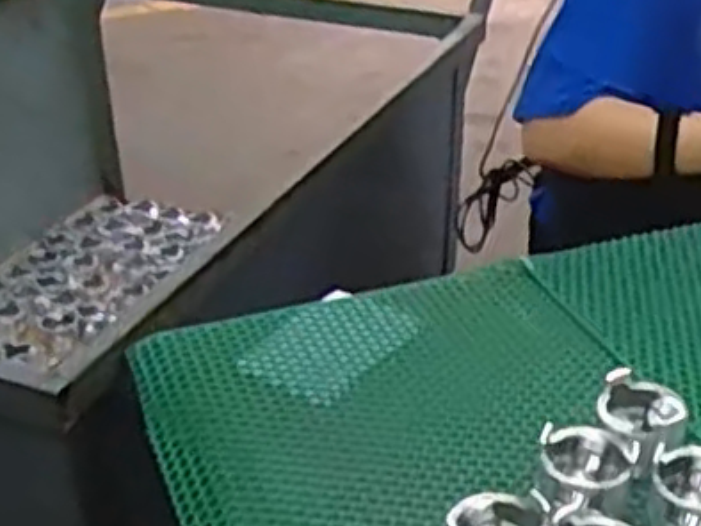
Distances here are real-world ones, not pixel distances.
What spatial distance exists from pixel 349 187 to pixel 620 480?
701mm

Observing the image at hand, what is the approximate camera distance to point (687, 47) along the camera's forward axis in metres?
1.216

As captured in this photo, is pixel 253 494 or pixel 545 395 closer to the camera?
pixel 253 494

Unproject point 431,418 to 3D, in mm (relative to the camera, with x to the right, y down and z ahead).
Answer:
(63, 122, 854)

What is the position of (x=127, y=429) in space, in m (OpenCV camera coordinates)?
(-0.192, 0.143, 0.946)

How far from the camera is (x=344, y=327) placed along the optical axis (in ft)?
3.160

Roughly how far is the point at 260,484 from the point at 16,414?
0.735 metres

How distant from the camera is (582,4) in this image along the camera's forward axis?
116.9cm

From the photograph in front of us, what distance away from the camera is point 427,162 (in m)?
1.669

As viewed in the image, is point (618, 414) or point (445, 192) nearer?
point (618, 414)

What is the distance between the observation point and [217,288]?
1.051 metres

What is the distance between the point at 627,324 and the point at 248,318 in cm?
33.1

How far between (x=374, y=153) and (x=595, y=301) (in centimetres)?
51.2

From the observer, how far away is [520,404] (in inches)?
34.27

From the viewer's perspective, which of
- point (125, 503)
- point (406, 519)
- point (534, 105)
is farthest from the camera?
point (534, 105)

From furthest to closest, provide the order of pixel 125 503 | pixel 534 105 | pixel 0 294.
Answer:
pixel 0 294, pixel 534 105, pixel 125 503

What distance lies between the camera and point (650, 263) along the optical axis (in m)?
1.039

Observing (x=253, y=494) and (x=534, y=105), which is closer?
(x=253, y=494)

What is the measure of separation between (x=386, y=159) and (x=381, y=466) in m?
0.728

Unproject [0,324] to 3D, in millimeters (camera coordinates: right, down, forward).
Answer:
(-527, 94, 1684)

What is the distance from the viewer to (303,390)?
0.883 metres

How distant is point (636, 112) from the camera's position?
1.117 meters

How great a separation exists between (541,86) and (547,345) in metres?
0.340
